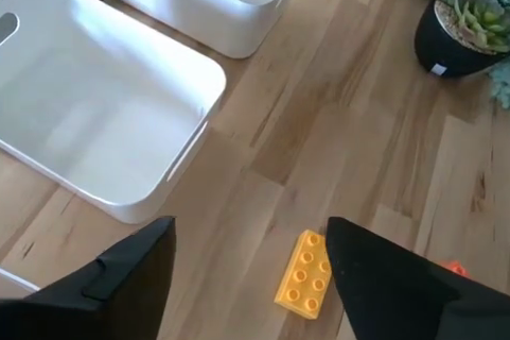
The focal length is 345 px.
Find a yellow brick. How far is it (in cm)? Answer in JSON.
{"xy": [305, 274], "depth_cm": 26.8}
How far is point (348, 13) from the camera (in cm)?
42.5
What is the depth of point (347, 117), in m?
0.361
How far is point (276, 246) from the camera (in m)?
0.297
